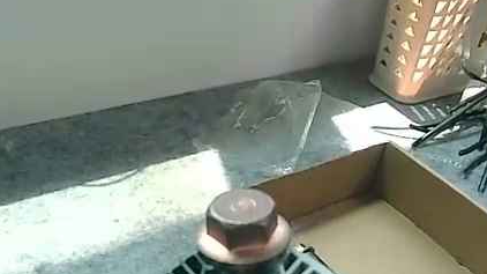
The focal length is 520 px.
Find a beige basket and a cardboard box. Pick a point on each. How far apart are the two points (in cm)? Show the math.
Beige basket: at (433, 1), depth: about 52.7 cm
Cardboard box: at (391, 227), depth: about 41.1 cm
Gap across the image: about 22.6 cm
Depth gap = 52.7 - 41.1 = 11.6 cm
Distance = sqrt(gap across the image^2 + depth gap^2) = sqrt(22.6^2 + 11.6^2) = 25.4 cm
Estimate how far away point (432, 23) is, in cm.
54.0
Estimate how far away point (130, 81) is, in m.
0.508
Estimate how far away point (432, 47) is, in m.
0.561
